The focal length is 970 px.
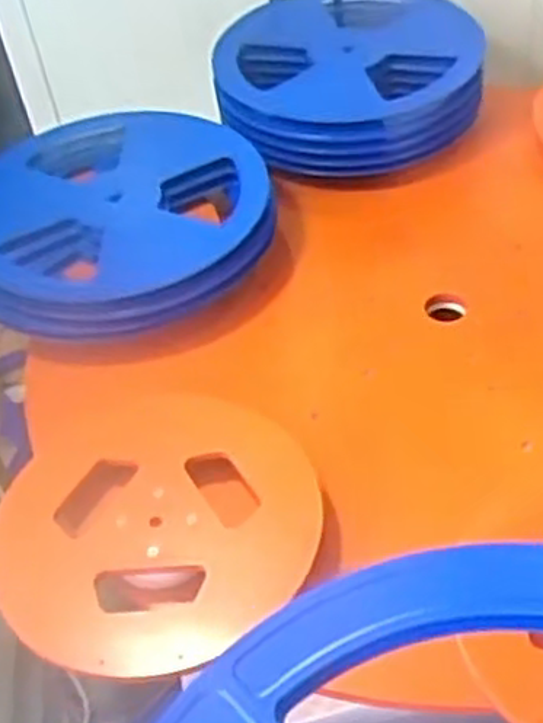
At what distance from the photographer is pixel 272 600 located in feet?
2.559

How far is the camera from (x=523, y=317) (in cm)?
102.3

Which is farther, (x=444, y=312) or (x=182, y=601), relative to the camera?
(x=444, y=312)

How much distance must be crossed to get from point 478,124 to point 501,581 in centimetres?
90.0

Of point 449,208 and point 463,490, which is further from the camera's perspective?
point 449,208

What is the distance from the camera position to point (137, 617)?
74.8cm

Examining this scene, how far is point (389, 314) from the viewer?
102.0cm

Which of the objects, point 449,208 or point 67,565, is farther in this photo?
point 449,208

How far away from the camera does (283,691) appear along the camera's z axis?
37.3 centimetres

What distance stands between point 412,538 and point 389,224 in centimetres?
41.8

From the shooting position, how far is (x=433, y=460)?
890 millimetres

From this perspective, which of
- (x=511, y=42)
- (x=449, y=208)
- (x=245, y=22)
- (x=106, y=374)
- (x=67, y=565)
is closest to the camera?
(x=67, y=565)

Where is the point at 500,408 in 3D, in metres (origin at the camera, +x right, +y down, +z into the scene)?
(0.226, 0.046, 0.948)

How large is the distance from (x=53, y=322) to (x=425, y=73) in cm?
53.2

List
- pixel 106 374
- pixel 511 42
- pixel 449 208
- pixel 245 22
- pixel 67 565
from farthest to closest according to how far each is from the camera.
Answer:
pixel 511 42 > pixel 245 22 > pixel 449 208 > pixel 106 374 > pixel 67 565

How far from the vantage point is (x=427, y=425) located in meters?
0.926

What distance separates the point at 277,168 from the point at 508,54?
0.544m

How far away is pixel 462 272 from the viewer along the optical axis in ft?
3.470

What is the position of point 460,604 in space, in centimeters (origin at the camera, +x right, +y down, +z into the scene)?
(7.6, 9.7, 38.1)

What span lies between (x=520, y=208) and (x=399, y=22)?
0.299 meters

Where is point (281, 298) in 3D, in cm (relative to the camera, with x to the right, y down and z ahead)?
(1.1, -6.5, 102.0)

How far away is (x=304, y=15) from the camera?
1.287m
